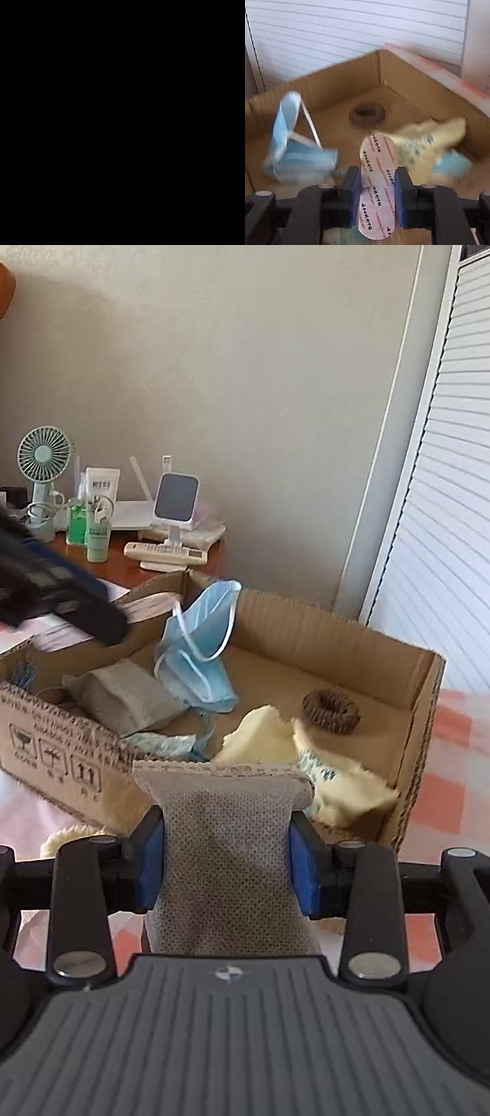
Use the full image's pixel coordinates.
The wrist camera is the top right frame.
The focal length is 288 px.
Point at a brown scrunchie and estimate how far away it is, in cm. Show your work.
Position in the image: (367, 114)
Edges: (348, 114), (385, 116)
Size in the image = √((385 - 348)² + (116 - 114)²) = 37 px
True size ≈ 4.9 cm
Depth = focal length × true size / size in the image = 288 × 4.9 / 37 = 38.1 cm
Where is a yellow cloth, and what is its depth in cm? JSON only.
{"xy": [432, 139], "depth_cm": 31.5}
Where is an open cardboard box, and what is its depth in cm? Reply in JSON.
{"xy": [381, 74], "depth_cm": 44.7}
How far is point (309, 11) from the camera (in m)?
0.678
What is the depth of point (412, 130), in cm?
34.7
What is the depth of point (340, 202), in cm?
10.4
